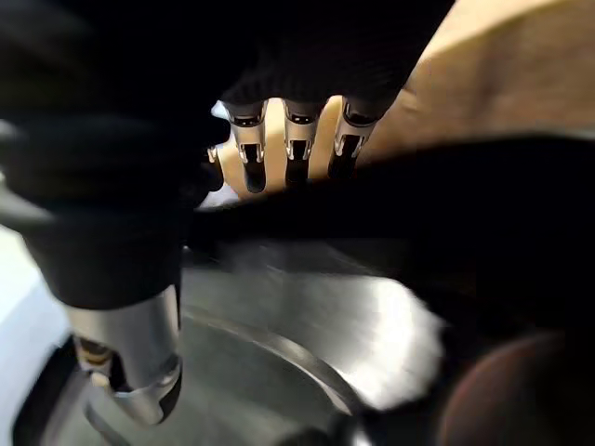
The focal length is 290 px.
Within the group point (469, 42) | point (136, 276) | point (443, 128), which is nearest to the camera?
point (136, 276)

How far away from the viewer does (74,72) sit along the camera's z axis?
4.1cm

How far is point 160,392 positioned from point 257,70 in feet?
0.272

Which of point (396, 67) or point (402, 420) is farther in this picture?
point (402, 420)

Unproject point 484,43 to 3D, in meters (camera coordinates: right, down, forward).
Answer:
(0.068, -0.066, 0.099)

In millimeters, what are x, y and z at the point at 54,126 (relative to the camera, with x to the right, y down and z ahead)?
(-33, -16, 42)

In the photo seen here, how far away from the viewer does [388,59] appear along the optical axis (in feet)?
0.233

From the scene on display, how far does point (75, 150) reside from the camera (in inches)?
1.68

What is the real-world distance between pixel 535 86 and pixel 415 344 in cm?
11.1

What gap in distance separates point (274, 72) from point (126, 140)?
4.3 centimetres

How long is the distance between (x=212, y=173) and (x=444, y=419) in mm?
122

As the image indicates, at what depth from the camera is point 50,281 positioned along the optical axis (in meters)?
0.055

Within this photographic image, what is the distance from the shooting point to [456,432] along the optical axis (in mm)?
107

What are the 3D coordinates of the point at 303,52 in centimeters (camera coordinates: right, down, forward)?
(0.5, -4.1, 6.6)

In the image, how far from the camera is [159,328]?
0.067 metres

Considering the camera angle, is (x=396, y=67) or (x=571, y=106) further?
(x=571, y=106)

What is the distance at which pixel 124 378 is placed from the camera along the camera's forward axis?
69mm

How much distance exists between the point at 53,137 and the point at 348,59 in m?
0.062

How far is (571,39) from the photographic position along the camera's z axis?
90 mm

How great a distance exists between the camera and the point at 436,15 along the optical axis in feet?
0.199

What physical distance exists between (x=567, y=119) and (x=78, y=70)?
161mm

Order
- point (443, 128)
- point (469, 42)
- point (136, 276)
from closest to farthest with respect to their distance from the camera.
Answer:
point (136, 276), point (469, 42), point (443, 128)

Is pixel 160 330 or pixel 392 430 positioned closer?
pixel 160 330
